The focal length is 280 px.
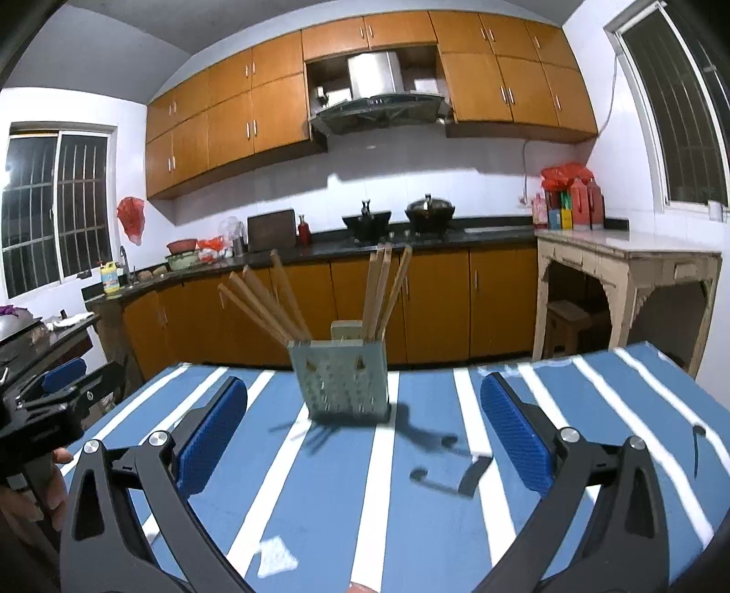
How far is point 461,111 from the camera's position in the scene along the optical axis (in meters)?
1.37

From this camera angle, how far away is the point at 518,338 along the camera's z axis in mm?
1508

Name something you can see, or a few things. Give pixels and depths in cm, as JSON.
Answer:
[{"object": "black wok", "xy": [366, 222], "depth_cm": 163.0}, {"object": "covered pot", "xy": [430, 210], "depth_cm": 156.1}]

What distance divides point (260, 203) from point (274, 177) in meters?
0.24

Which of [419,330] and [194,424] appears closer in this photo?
[194,424]

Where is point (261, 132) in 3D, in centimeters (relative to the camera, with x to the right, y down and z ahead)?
(-69.6, -110.5, 157.7)

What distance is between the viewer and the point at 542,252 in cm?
124.3

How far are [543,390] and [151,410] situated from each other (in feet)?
2.48

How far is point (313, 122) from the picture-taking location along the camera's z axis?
1530 millimetres

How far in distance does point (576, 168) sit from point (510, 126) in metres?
0.62

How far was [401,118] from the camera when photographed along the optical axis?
1.63m

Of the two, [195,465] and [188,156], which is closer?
[195,465]

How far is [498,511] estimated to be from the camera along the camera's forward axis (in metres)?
0.21

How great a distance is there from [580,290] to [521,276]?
418 millimetres

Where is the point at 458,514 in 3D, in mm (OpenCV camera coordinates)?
(100, 234, 222)

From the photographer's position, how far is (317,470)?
313mm

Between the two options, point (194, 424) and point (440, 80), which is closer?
point (194, 424)

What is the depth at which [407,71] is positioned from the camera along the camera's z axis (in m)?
1.63
